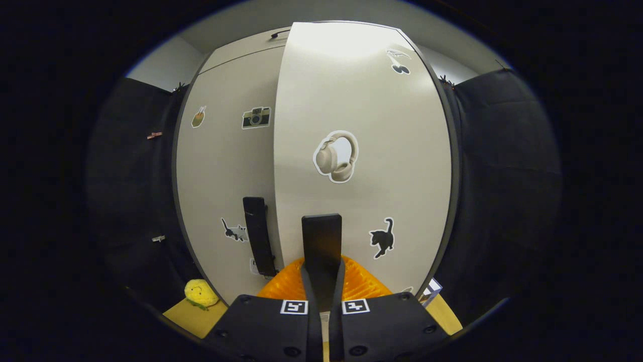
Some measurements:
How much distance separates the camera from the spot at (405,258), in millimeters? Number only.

163

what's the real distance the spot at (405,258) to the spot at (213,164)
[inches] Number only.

11.4

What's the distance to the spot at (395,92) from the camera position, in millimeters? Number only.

135

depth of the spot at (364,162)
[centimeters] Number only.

13.8

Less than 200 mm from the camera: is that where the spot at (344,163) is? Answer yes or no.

Yes

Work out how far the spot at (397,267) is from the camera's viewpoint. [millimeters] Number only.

163

